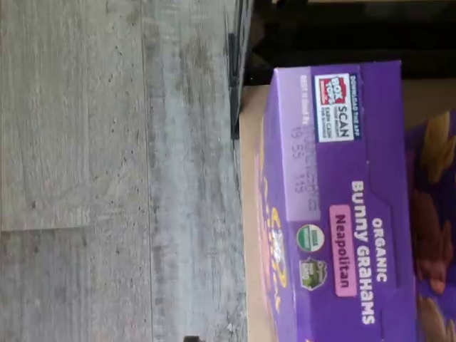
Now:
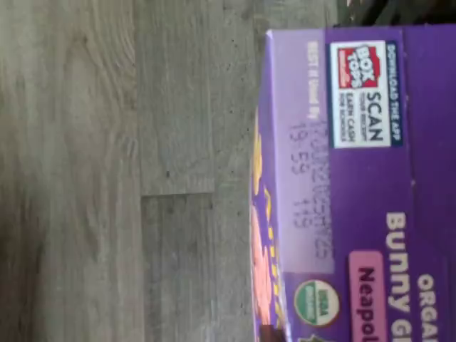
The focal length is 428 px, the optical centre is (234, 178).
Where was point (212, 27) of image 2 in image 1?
[93, 31]
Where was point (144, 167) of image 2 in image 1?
[5, 195]
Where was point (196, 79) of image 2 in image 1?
[71, 91]
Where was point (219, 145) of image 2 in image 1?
[97, 170]
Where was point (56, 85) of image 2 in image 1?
out of view
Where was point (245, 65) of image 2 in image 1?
[130, 76]
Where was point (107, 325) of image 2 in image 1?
out of view
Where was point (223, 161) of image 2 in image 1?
[101, 189]
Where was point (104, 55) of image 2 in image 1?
out of view
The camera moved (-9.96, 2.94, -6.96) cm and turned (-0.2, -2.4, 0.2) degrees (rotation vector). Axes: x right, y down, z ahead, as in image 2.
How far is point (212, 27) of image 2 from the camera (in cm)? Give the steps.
Match in image 1: (93, 31)
Lens distortion: small
Without the rotation = (93, 31) rotated by (0.2, 2.4, -0.2) degrees = (112, 32)
Shift in x = 112 − 212 = -100 px
Pixels from centre = 112 − 234 = -122 px
Depth = (focal length × move right − pixels from centre × move ahead) ÷ shift = (428 × (-9.96) − (-122) × (-6.96)) ÷ (-100) = (-4262.88 − 849.12) ÷ (-100) = -5112 ÷ (-100) = 51.1 cm
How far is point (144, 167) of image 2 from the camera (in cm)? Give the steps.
Match in image 1: (5, 195)
Lens distortion: small
Without the rotation = (5, 195) rotated by (0.2, 2.4, -0.2) degrees = (28, 194)
Shift in x = 28 − 144 = -116 px
Pixels from centre = 28 − 234 = -206 px
Depth = (focal length × move right − pixels from centre × move ahead) ÷ shift = (428 × (-9.96) − (-206) × (-6.96)) ÷ (-116) = (-4262.88 − 1433.76) ÷ (-116) = -5696.64 ÷ (-116) = 49.1 cm
